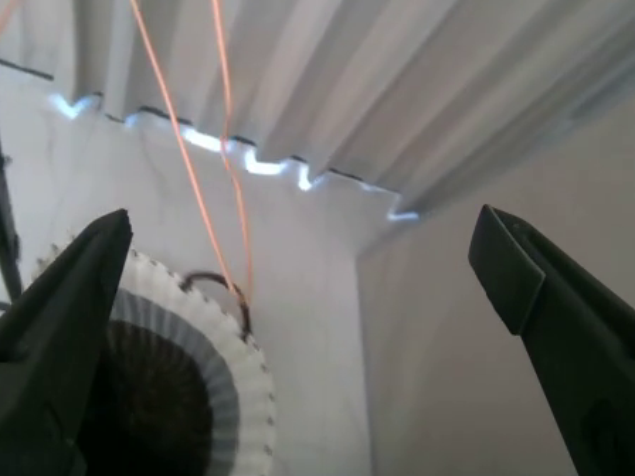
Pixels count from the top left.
Identify the one closer to the camera: pixel (6, 343) or pixel (209, 89).
The nearer to the camera, of pixel (6, 343) and pixel (209, 89), is pixel (6, 343).
What's the camera depth reading for pixel (451, 432)?
By my estimate, pixel (451, 432) is 111.2 cm from the camera.
How far are pixel (451, 432) and pixel (389, 234) from each other?
Going straight from pixel (451, 432) to pixel (389, 234) covers 74.6 cm.
How far into the scene is pixel (336, 37), counting from the camera?
Along the camera's viewing axis, pixel (336, 37) is 117.0 cm out.
how far between pixel (278, 108) and pixel (336, 37)
The straight-line distance between pixel (278, 108) and pixel (336, 37) is 28.2 cm.
Given pixel (492, 19) and pixel (389, 234), return the one closer to the camera.
Of pixel (389, 234) and pixel (492, 19), the one nearer the lens is pixel (492, 19).
